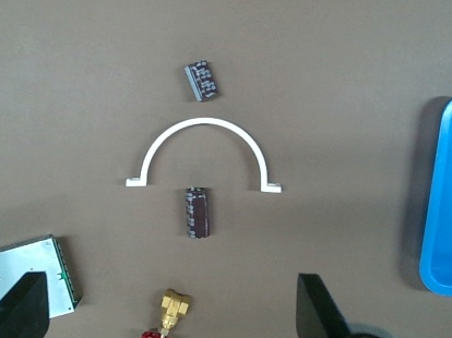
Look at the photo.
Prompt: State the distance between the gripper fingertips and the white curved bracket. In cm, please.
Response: 38

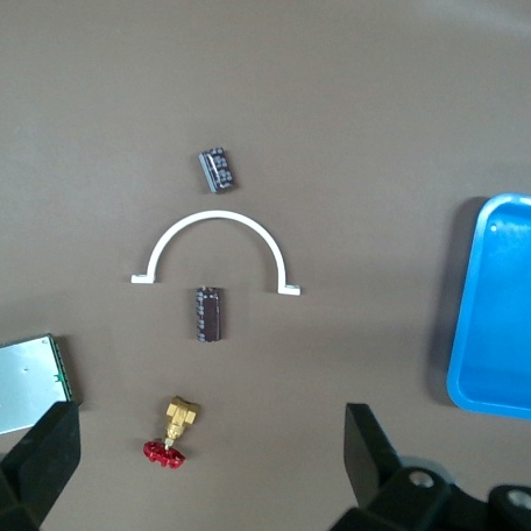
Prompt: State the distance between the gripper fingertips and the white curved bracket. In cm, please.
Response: 38

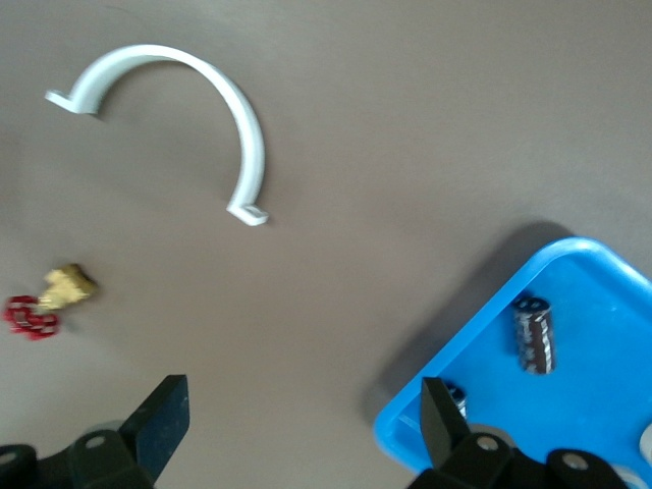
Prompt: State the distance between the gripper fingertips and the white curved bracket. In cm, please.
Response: 30

